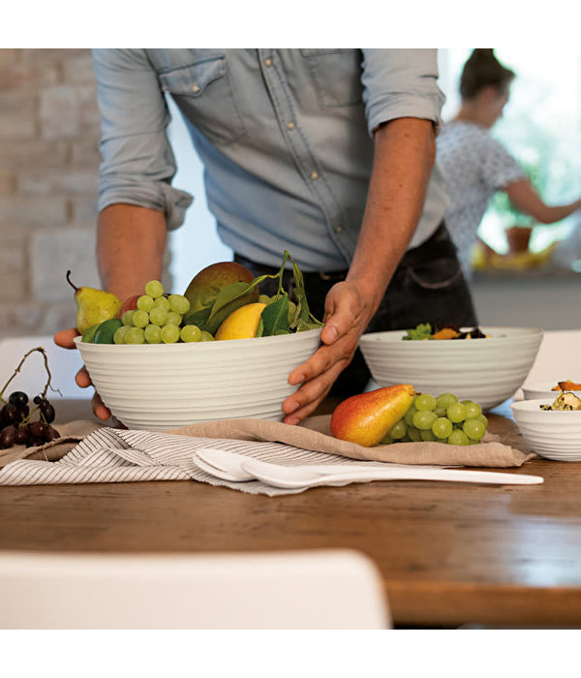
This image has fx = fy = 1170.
Prompt: Could you tell me how far apart the white plastic spoon at column 373, row 475 and the green pear at column 93, row 306 really are, in cm?
Response: 44 cm

Prompt: From the image, estimate how long the ripe pear on table at column 371, row 415 really is. (Unit: cm)
Response: 9 cm

Prompt: width of the green pear at column 93, row 306, in cm?
Response: 6 cm

Prompt: Do you know how wide the ripe pear on table at column 371, row 415 is, in cm?
Response: 5 cm

Prompt: Judging true size rather than image size, which is larger, the white plastic spoon at column 373, row 475 or the white ceramic bowl at column 197, row 378?
Response: The white plastic spoon

